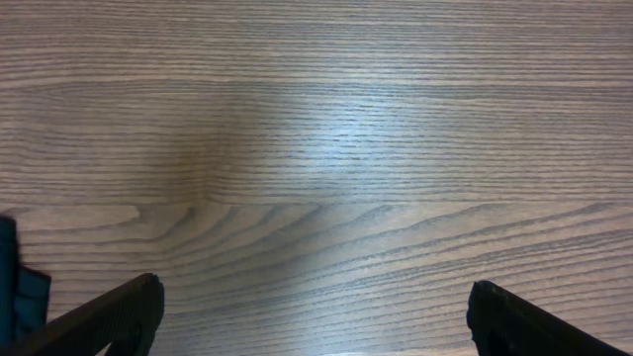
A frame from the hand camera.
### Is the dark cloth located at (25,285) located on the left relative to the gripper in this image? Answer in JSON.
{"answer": true}

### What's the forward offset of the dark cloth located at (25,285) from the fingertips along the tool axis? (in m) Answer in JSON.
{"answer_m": 0.094}

